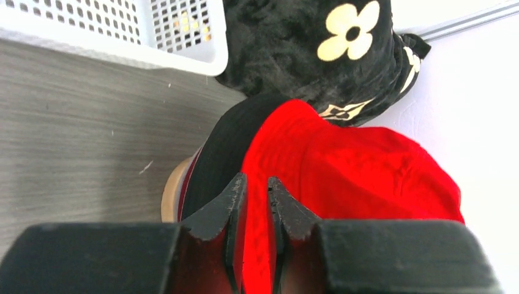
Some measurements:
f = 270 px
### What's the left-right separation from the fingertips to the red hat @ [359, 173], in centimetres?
7.7 centimetres right

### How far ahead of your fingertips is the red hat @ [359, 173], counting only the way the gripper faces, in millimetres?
30 millimetres

